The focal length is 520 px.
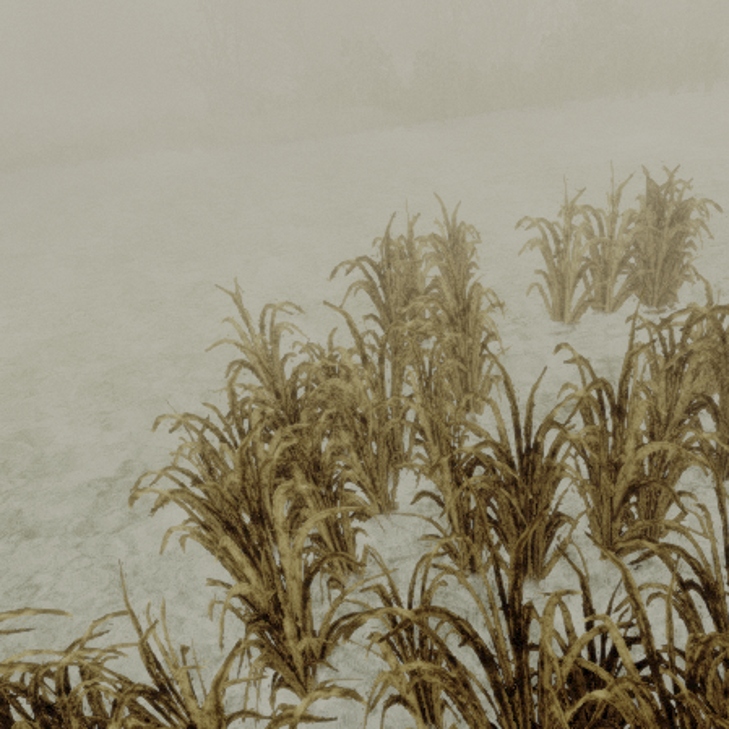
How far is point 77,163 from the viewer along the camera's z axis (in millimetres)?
28621

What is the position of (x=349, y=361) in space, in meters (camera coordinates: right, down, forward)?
(-0.10, -0.03, 3.97)

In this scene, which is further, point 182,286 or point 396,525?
point 182,286

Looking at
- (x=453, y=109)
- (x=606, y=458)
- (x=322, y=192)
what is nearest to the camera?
(x=606, y=458)

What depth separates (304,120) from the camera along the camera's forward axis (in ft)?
78.5

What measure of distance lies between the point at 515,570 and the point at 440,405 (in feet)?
8.08

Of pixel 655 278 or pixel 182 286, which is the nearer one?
pixel 655 278

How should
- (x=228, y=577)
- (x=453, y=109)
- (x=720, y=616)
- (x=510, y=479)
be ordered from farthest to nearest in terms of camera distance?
(x=453, y=109), (x=228, y=577), (x=510, y=479), (x=720, y=616)

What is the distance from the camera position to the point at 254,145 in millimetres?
25140

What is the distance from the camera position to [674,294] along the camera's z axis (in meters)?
5.71

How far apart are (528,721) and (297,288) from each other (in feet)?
26.7

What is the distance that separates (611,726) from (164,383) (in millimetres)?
6592

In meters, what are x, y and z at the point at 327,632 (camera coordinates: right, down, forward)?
(-0.21, 1.61, 3.18)

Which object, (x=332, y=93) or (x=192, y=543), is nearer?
(x=192, y=543)

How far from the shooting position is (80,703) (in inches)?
102

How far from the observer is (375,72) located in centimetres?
2823

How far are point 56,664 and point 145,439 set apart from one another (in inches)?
161

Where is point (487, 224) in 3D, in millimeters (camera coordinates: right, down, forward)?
(2594, -2919, 10628)

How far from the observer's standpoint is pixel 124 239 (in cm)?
1432

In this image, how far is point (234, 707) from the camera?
348cm

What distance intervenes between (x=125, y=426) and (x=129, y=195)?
15722mm

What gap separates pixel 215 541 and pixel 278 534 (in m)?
0.34
